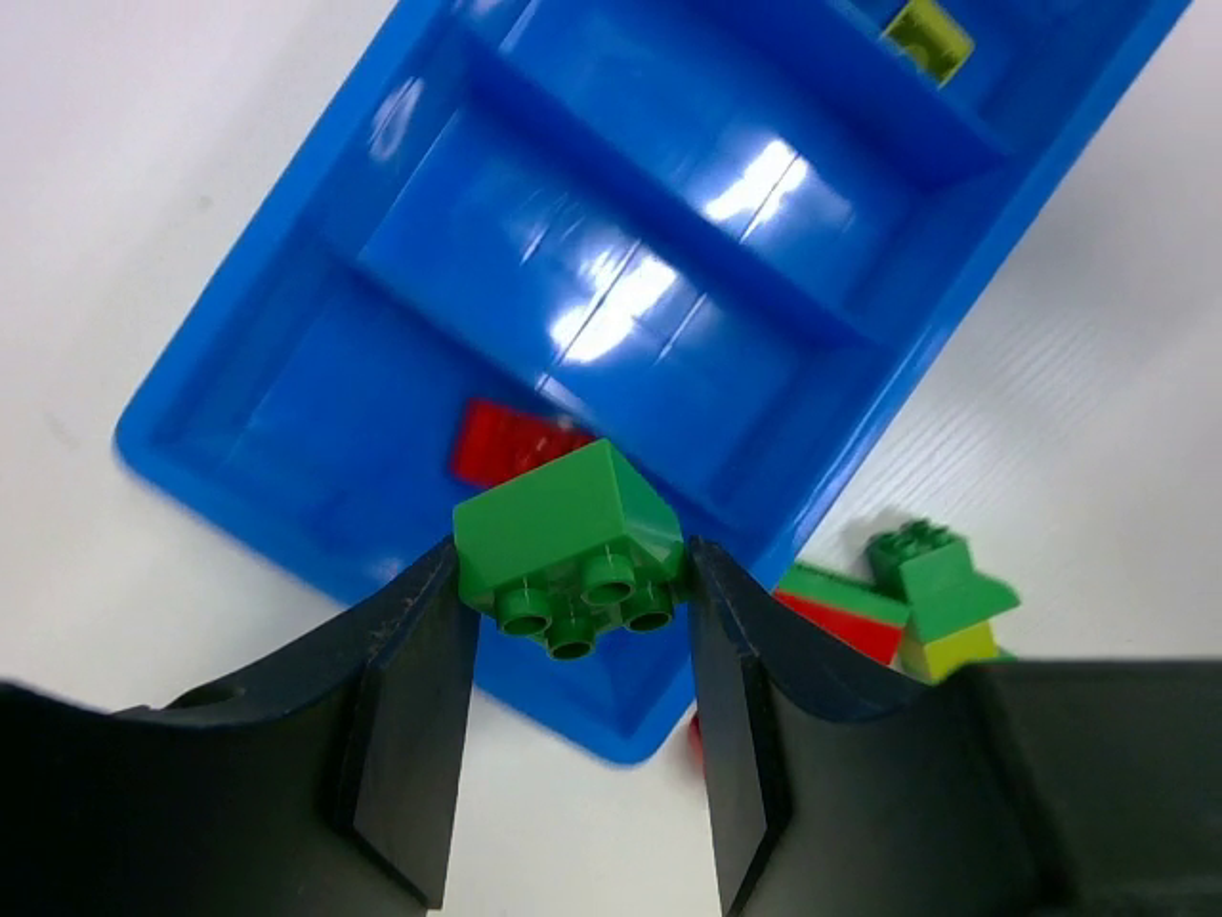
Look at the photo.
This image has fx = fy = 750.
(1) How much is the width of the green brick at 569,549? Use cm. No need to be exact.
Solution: 4 cm
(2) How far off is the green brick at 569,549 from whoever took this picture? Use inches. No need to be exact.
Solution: 5 in
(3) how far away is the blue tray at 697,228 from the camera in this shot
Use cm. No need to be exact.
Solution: 28 cm
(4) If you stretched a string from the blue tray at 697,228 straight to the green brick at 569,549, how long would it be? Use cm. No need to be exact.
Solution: 19 cm
